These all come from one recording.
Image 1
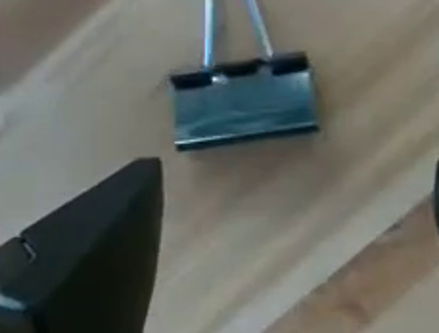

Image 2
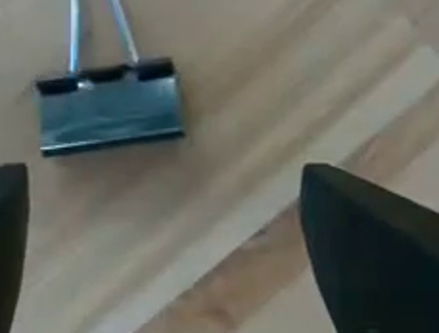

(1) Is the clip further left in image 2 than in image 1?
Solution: Yes
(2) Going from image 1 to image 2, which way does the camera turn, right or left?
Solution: Right
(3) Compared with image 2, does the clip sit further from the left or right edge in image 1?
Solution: Left
